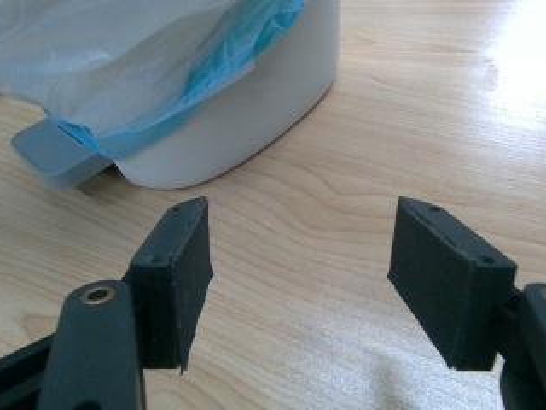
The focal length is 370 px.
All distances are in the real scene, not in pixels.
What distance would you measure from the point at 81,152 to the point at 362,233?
0.15m

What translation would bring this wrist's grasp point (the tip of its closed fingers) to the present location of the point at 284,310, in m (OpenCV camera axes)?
(-0.003, 0.036, 0.039)

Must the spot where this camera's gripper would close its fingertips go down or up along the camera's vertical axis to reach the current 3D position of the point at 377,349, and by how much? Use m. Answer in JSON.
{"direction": "down", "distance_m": 0.047}

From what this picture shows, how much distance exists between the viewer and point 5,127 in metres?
0.29

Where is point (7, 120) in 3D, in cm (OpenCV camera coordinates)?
(-21.5, -6.8, 29.5)

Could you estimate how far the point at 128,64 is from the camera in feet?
0.45

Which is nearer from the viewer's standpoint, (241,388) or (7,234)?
(241,388)

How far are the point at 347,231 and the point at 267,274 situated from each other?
0.04 meters

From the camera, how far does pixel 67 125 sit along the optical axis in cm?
20.7

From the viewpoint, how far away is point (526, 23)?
0.890 feet

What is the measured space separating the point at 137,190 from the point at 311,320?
127 millimetres

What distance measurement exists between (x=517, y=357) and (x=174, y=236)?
0.224 ft

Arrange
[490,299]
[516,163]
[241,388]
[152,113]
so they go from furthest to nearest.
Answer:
[516,163] > [152,113] > [241,388] > [490,299]

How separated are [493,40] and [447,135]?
115 millimetres

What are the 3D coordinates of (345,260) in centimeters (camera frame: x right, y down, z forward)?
(3.2, 2.4, 16.3)

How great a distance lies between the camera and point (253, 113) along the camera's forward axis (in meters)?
0.20

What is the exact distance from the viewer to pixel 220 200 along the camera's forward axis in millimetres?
198

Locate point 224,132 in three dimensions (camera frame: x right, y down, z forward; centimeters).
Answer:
(-2.5, -3.7, 18.8)

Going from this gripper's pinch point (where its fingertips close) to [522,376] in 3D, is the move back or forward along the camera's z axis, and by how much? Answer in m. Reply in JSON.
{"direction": "back", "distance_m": 0.049}

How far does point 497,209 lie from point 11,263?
24.1 centimetres

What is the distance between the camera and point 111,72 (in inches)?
5.47

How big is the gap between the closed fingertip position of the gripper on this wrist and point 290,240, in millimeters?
63

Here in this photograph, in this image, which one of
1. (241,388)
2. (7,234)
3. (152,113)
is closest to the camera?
(241,388)

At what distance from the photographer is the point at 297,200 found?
189mm

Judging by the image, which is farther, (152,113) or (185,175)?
(185,175)

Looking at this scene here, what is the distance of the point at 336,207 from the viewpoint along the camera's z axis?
0.600ft

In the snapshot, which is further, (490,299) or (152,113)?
(152,113)
